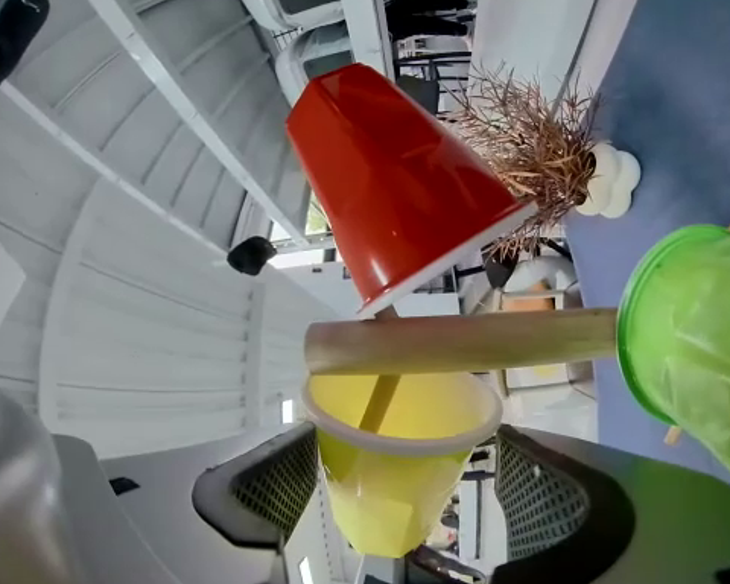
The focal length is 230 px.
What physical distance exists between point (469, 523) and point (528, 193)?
17.436 feet

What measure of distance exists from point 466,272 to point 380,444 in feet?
5.413

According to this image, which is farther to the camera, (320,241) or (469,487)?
(469,487)

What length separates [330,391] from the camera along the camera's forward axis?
101 mm

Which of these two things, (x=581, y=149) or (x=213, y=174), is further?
(x=213, y=174)

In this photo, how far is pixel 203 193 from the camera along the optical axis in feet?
3.085

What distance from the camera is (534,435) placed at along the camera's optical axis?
2.70 inches

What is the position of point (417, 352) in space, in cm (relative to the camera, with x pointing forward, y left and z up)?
(6.9, -1.6, -1.9)

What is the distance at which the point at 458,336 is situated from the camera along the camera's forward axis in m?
0.067

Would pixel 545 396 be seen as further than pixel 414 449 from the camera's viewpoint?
Yes

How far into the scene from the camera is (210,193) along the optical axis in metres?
0.984

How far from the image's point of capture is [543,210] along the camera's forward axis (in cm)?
21.2

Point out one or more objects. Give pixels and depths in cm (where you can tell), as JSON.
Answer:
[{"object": "upturned red cup", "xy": [394, 181]}, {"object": "yellow cup", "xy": [391, 485]}, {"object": "wooden mug tree", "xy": [464, 342], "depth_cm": 6.6}, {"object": "small white vase", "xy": [609, 181]}]

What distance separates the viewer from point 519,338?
0.205ft

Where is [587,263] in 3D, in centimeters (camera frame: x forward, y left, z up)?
(28.0, -36.7, 5.8)

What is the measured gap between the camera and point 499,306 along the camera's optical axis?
711 millimetres

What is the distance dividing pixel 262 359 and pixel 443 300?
2794mm

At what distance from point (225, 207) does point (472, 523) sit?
5.592 meters
